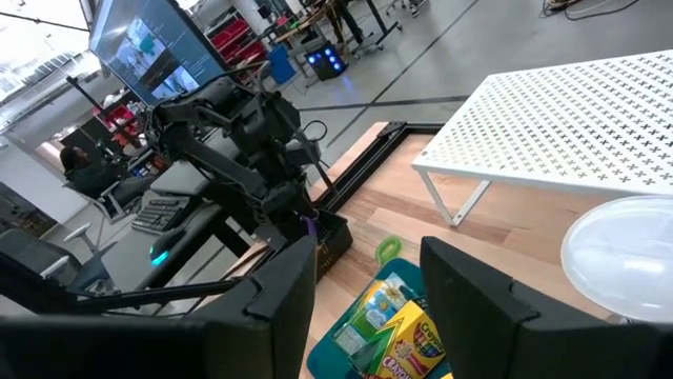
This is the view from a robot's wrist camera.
[request] Nearer to camera: point column 519, row 137, or point column 42, row 267?
[reply] point column 519, row 137
[request] Is the white perforated board @ column 569, row 111 more distant from the camera than 0.6 feet?
[reply] yes
[request] how much behind point column 366, row 100 is point column 293, row 30
Use feet. Digits only.
[reply] 5.2
[request] I'd like to know which is nearer the camera: point column 330, row 25 or point column 578, row 27.
[reply] point column 578, row 27
[request] i need the depth for point column 474, row 242
Use feet. Digits only.
[reply] 1.7
